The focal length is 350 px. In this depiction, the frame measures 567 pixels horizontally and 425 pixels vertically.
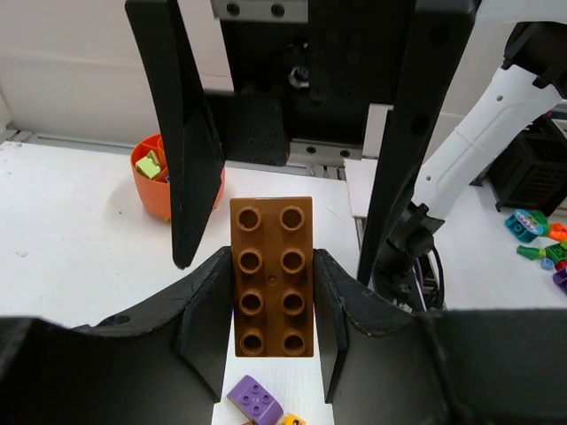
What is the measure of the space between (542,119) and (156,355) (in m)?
0.931

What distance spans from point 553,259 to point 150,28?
0.771 meters

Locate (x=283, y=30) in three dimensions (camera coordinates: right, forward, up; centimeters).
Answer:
(-0.1, 15.4, 8.4)

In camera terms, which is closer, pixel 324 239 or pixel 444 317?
pixel 444 317

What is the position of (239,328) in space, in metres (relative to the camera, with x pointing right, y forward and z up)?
(-0.018, 0.138, -0.044)

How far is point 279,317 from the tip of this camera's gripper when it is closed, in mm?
27

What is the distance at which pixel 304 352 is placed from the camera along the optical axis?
0.136 m

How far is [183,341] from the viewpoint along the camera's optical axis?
0.074 metres

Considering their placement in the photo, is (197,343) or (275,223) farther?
(275,223)

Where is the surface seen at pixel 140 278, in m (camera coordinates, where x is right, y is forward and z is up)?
(-0.212, 0.502, -0.089)

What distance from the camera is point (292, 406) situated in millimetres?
409

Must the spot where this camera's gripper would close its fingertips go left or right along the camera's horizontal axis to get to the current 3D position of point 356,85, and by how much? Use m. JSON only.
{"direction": "right", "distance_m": 0.037}

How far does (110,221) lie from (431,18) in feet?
1.874

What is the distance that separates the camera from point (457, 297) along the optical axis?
56.1cm

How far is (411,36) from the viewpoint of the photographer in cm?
12.1

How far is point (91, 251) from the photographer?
525 millimetres

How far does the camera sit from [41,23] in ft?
2.033

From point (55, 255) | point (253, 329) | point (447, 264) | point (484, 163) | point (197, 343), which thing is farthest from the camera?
point (447, 264)

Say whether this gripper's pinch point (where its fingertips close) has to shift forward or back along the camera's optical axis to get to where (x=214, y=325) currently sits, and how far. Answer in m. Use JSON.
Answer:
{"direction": "back", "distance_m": 0.046}

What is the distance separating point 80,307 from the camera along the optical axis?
45.8cm

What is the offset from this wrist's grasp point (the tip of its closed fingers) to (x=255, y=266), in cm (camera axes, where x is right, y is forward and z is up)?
(-0.6, -1.1, -0.3)

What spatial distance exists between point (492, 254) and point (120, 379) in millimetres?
718

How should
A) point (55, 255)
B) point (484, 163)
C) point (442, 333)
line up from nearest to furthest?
1. point (442, 333)
2. point (484, 163)
3. point (55, 255)

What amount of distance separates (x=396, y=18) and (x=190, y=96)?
0.296ft

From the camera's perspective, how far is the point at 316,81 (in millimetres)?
155

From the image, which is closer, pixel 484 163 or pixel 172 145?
pixel 172 145

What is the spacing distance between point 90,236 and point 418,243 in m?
0.497
